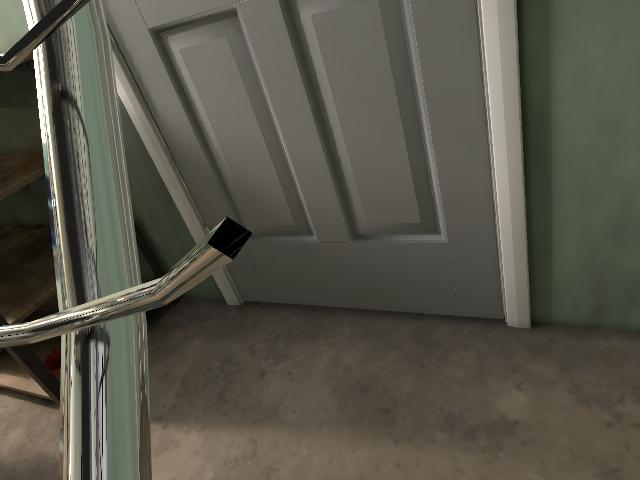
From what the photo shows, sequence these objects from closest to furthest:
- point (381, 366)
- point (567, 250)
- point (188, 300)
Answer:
point (567, 250) < point (381, 366) < point (188, 300)

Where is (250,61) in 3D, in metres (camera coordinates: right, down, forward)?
(-0.147, -0.376, 0.965)

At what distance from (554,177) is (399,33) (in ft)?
1.29

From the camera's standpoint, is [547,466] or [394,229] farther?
[394,229]

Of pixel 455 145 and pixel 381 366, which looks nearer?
pixel 455 145

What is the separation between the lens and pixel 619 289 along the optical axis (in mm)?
946

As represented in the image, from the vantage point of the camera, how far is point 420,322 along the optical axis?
1.19 meters

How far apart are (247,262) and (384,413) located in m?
0.59

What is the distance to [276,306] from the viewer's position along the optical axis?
1.41 meters

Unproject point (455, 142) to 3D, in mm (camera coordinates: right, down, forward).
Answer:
(264, -190, 891)

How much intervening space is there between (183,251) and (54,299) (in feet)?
2.03

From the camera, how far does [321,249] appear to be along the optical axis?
120.3 cm

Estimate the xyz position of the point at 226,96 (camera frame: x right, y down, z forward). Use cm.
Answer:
(-21.1, -32.3, 103.2)

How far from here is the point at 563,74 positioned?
2.464 feet

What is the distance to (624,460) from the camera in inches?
31.29

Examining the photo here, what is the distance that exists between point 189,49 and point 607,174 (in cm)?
86.9

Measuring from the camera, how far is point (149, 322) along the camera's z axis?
153.3 centimetres

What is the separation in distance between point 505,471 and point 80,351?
0.96 meters

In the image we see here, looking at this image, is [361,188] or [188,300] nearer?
[361,188]

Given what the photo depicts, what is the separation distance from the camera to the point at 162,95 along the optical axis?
1093 mm

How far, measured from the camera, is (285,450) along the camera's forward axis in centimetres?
99.5

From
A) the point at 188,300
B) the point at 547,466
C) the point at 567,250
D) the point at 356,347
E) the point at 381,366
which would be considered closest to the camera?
the point at 547,466

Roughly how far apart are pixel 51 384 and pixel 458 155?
1.14 meters
